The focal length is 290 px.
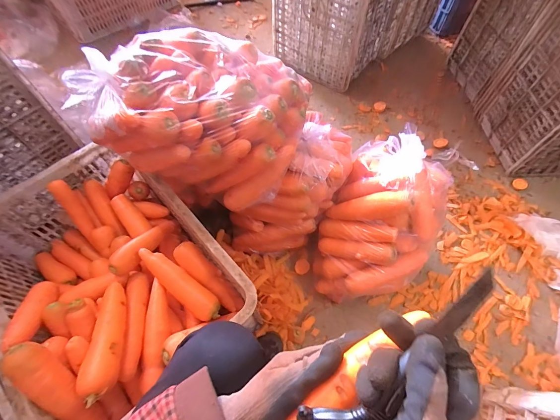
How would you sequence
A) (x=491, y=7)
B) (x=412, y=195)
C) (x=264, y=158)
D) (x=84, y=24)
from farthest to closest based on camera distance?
(x=84, y=24)
(x=491, y=7)
(x=412, y=195)
(x=264, y=158)

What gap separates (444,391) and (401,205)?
0.42 m

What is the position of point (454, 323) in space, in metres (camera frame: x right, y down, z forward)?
(0.141, 0.092, 0.238)

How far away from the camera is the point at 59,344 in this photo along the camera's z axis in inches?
18.82

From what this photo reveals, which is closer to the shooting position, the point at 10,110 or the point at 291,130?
the point at 291,130

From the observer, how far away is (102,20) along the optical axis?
45.26 inches

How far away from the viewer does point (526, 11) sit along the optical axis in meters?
0.83

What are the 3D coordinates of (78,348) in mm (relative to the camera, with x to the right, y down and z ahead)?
(-315, 216, 460)

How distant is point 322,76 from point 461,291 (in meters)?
0.85

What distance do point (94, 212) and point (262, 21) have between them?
1.10 metres

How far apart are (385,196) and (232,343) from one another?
16.53 inches

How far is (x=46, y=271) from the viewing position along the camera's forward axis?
0.71 m

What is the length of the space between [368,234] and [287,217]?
179 millimetres

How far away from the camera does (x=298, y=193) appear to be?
0.59m

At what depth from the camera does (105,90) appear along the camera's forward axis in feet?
1.58

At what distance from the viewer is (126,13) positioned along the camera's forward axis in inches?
47.00

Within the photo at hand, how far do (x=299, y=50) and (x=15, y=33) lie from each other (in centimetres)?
112.7

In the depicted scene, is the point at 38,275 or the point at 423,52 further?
the point at 423,52

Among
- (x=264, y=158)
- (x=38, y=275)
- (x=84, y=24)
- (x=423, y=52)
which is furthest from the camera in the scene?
(x=423, y=52)

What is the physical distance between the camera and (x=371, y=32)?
996 mm

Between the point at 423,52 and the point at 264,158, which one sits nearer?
the point at 264,158

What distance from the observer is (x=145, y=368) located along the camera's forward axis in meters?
0.49

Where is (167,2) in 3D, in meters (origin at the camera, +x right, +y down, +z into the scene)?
(-0.486, -0.892, 1.265)
